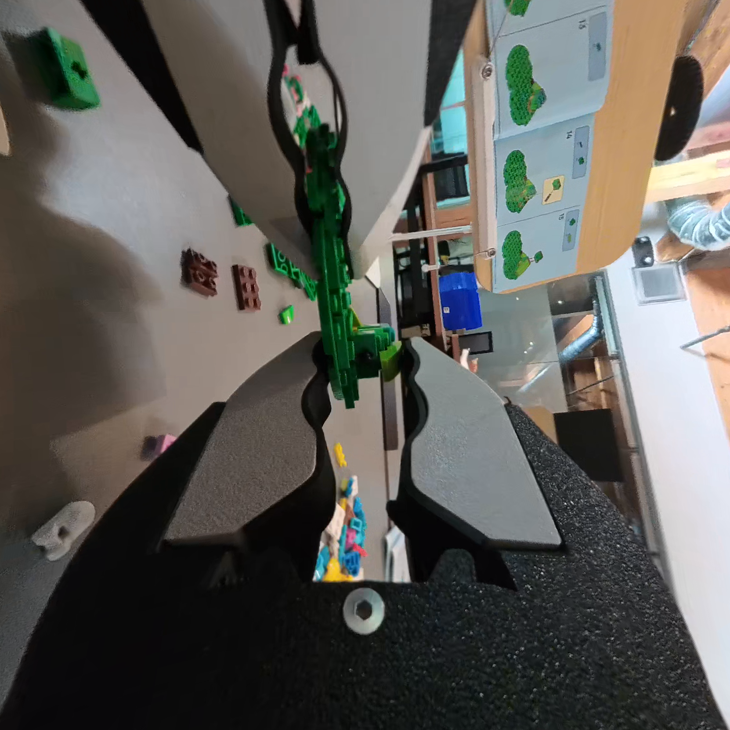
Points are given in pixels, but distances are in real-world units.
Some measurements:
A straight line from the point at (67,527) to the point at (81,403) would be three centimetres long.
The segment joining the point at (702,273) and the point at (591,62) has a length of four hundred twenty-six centimetres.
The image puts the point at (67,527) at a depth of ten centimetres.
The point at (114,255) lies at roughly twelve centimetres from the camera.
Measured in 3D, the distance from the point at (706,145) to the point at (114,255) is three hundred seventy-five centimetres.
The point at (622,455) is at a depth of three hundred forty-seven centimetres.
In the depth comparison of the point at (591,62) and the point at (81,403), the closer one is the point at (81,403).
